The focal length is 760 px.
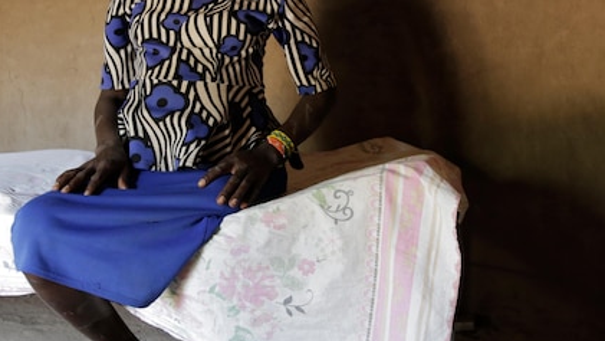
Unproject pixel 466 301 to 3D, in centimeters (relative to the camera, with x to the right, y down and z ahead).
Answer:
(55, 44, 257)

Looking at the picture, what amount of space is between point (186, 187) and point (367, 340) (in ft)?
1.72

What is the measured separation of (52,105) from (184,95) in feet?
4.66

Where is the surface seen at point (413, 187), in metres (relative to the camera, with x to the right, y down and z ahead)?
(0.23, 0.03, 1.57)

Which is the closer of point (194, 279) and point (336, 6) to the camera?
point (194, 279)

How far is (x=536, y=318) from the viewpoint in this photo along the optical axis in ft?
7.92

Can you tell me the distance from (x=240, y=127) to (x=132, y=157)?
10.9 inches

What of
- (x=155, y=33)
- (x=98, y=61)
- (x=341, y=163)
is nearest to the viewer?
(x=155, y=33)

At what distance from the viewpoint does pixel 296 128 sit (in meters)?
1.83

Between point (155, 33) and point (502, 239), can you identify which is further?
point (502, 239)

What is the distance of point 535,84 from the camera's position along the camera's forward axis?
91.5 inches

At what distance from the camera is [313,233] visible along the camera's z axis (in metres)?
1.62

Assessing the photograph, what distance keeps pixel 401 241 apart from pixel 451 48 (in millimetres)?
1093

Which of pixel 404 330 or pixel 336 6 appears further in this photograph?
pixel 336 6

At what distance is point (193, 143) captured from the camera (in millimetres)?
1818

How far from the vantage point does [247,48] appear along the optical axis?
1904 millimetres

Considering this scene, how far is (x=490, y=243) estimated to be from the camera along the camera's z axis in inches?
98.6

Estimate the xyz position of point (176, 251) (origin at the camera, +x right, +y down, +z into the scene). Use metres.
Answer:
(-0.27, 0.17, 1.63)

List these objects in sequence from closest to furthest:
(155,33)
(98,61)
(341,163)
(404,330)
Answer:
(404,330) → (155,33) → (341,163) → (98,61)

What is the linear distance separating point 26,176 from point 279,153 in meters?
0.85

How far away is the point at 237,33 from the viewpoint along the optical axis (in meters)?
1.88

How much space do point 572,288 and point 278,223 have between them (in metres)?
1.14

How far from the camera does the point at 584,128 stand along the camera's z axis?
2232mm
